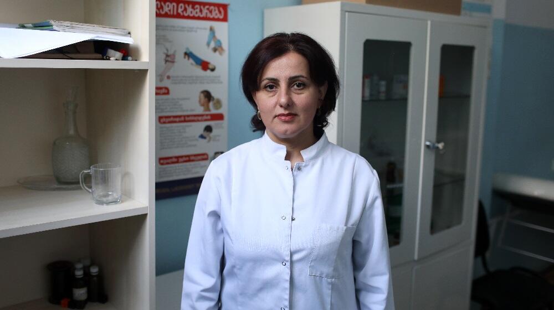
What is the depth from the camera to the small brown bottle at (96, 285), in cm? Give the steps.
Opposite edges: (95, 264), (96, 302)
Actual span across the view: about 11.7 cm
Span in the image = sqrt((96 - 95)^2 + (302 - 264)^2) = 38 px
Focal length: about 520 px
Distance from the camera = focal length * actual span / span in the image = 520 * 11.7 / 38 = 160.1 cm
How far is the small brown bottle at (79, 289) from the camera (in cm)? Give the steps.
Opposite edges: (82, 268), (79, 309)
Actual span across the view: about 12.4 cm
Span in the image = sqrt((82 - 79)^2 + (309 - 268)^2) = 41 px
Distance from the camera = focal length * actual span / span in the image = 520 * 12.4 / 41 = 157.3 cm
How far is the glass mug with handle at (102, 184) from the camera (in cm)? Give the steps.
Opposite edges: (79, 184), (121, 184)
Actual span across the view: about 11.4 cm
Span in the image = 121 - 79 = 42 px
Distance from the camera = focal length * actual span / span in the image = 520 * 11.4 / 42 = 141.1 cm
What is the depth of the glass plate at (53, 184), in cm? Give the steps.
Opposite edges: (17, 182), (79, 182)
Actual span across the view: about 17.8 cm
Span in the image = 79 - 17 = 62 px
Distance from the camera = focal length * actual span / span in the image = 520 * 17.8 / 62 = 149.3 cm
